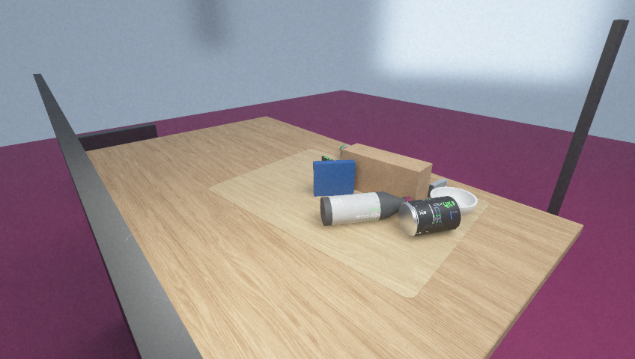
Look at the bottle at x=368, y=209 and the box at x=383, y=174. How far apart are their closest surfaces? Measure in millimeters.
9
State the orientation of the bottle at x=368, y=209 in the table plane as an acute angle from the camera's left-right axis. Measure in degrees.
11
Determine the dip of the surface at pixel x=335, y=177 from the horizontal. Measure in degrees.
90
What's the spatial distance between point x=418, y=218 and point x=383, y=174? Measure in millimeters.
184
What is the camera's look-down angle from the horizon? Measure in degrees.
25
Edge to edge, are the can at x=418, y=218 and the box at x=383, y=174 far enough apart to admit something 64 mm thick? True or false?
False.
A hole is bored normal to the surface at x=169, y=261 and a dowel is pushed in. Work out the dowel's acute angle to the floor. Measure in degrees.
90
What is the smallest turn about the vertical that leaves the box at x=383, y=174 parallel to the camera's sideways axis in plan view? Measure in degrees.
43
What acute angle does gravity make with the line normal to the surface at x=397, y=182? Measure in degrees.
90
